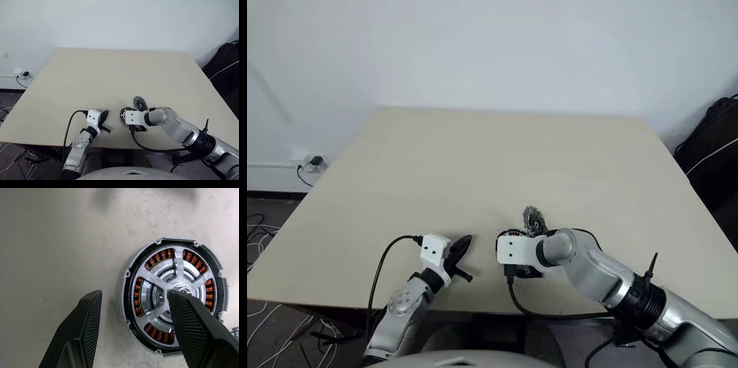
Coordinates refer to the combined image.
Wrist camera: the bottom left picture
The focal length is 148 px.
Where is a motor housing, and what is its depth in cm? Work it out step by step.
Pixel: (161, 286)
Endpoints: (128, 326), (216, 257)
Apparent size = sqrt((216 - 128)^2 + (326 - 257)^2) = 112 px
Real size ≈ 9.1 cm
Distance from the camera = focal length * real size / apparent size = 148 * 9.1 / 112 = 12.0 cm
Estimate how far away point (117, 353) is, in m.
0.124
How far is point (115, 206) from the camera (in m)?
0.130
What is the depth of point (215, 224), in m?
0.156
